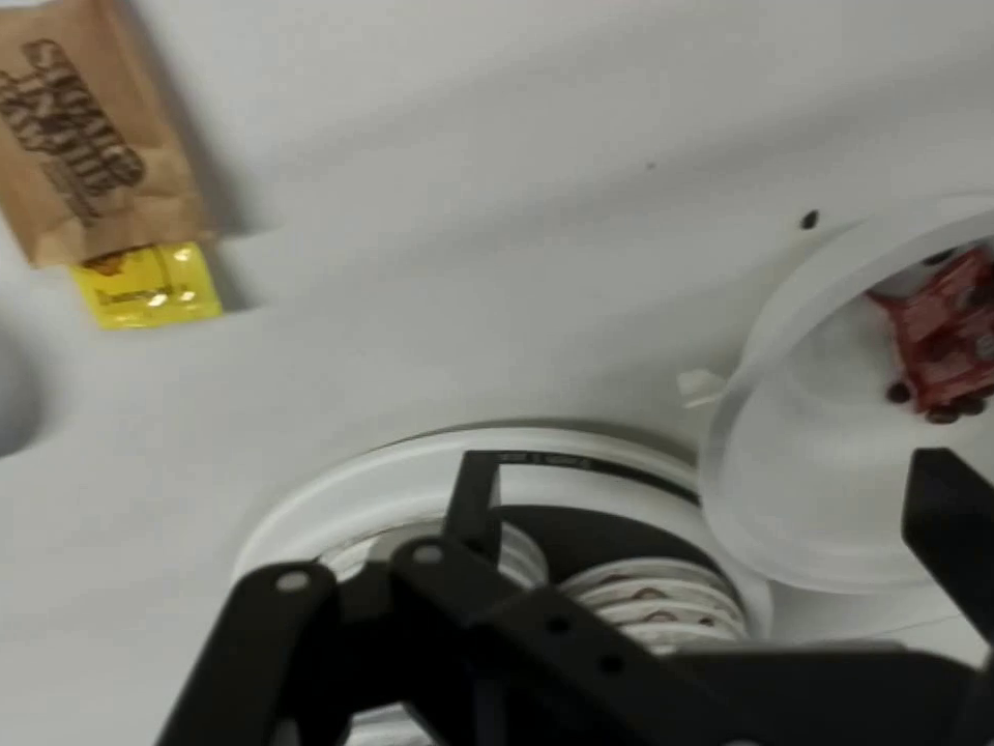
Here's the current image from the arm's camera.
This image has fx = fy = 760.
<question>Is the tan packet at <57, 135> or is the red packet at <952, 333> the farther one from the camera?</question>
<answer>Of the tan packet at <57, 135> and the red packet at <952, 333>, the more remote from the camera is the red packet.</answer>
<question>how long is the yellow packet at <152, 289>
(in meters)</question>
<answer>Measured end to end, the yellow packet at <152, 289> is approximately 0.037 metres.</answer>
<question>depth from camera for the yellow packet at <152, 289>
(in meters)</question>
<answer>The yellow packet at <152, 289> lies at roughly 0.213 metres from the camera.</answer>
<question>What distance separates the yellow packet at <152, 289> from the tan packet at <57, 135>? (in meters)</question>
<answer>The yellow packet at <152, 289> and the tan packet at <57, 135> sit about 0.046 metres from each other.</answer>
